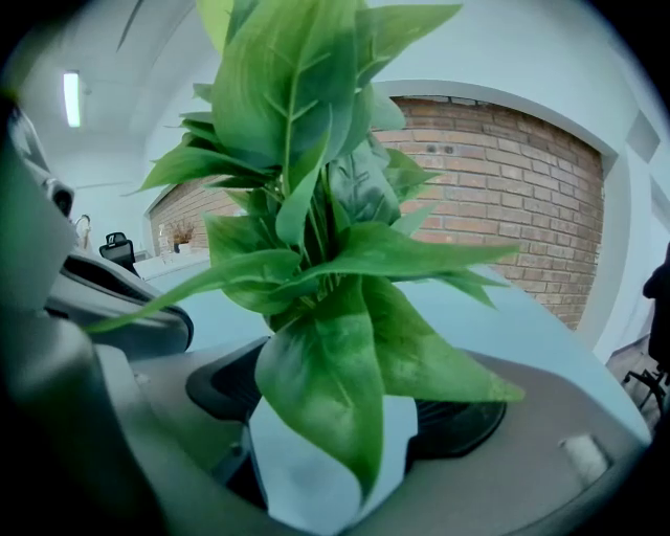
Measured from the camera, the spot at column 436, row 311 is 24.3cm away.
From the viewpoint of this photo, the spot at column 430, row 313 is 23.8cm away.
The distance from the camera to the spot at column 426, row 310 is 24.7cm.
The estimated depth of the spot at column 453, row 171 from the camera is 45.5cm.
The spot at column 443, row 232 lies at roughly 53.2cm from the camera.
